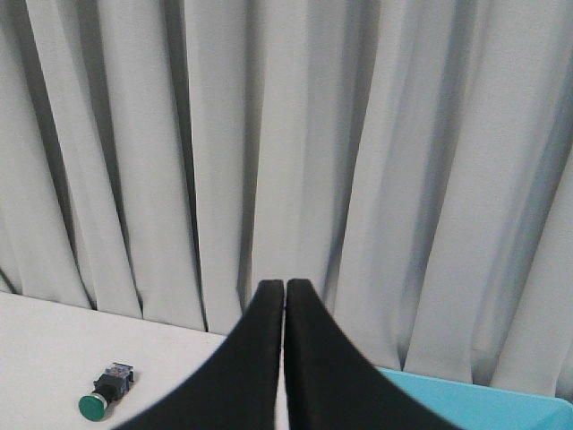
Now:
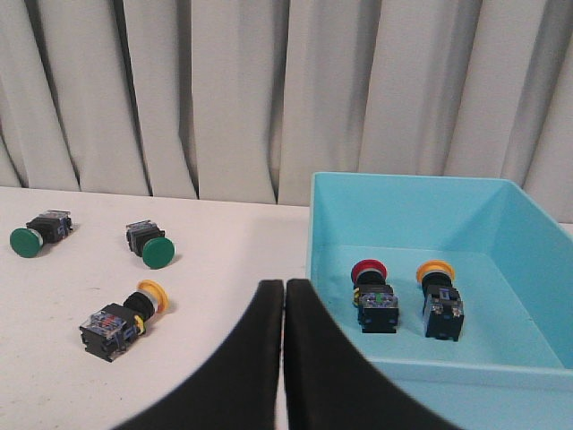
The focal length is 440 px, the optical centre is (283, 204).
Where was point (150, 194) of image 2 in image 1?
[206, 330]
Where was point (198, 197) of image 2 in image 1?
hidden
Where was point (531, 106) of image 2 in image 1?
out of view
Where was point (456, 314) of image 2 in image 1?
out of view
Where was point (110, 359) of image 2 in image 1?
out of view
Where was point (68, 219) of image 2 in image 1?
[130, 374]
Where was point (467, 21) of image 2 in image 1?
[534, 222]
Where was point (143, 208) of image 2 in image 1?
[199, 350]
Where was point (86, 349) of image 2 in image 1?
out of view
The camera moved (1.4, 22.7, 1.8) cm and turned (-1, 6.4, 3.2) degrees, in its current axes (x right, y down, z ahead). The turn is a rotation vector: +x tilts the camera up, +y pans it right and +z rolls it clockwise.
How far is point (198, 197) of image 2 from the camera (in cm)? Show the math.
Match in image 1: hidden, so can't triangulate
Depth ≈ 72.4 cm
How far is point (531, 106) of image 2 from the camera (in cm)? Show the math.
Match in image 1: out of view, so can't triangulate
Depth ≈ 59.6 cm
